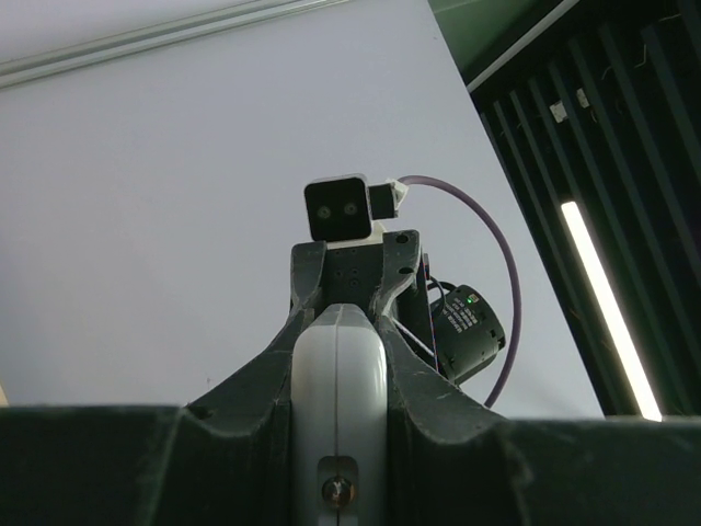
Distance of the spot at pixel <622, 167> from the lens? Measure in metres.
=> 2.223 meters
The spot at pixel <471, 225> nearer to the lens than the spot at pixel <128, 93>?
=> no
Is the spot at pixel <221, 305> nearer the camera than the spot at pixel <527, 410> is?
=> yes
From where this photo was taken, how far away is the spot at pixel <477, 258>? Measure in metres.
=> 0.919 meters
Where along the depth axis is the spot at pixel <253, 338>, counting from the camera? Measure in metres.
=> 0.805 meters
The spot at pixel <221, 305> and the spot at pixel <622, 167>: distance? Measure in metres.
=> 2.126 meters
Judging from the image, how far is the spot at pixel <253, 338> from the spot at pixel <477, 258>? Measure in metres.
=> 0.447 meters
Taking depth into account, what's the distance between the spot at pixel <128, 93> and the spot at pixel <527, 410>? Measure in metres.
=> 0.933 meters
